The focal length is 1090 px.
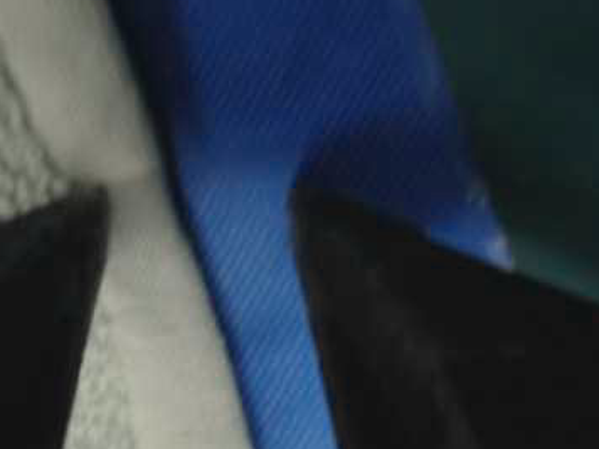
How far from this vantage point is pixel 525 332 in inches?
3.83

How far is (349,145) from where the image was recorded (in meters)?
0.154

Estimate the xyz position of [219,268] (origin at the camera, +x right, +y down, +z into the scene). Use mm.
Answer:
(-12, 7, 163)

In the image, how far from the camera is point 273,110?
153 millimetres

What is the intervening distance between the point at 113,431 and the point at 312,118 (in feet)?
0.200

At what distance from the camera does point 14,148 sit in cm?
15.8

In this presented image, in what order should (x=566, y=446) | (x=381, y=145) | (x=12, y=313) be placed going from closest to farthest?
(x=566, y=446)
(x=12, y=313)
(x=381, y=145)

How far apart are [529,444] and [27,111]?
0.100 m

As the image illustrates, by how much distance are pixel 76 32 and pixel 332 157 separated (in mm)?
40

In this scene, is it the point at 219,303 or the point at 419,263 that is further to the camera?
the point at 219,303

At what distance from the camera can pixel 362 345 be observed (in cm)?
11.9

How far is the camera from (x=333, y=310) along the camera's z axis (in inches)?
5.22

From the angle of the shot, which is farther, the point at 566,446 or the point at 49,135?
the point at 49,135

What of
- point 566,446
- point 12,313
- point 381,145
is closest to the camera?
point 566,446

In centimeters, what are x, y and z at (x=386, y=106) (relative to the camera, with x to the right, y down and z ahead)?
(1.2, -1.6, 15.1)

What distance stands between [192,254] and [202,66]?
0.029m

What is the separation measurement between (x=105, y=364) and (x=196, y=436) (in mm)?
19

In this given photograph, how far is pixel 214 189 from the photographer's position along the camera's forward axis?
0.158 metres

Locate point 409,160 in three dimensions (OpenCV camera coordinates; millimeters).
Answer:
(15, -9, 154)

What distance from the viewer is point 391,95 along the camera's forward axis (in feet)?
0.492

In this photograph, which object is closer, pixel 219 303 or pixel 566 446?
pixel 566 446

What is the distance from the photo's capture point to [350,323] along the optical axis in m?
0.124
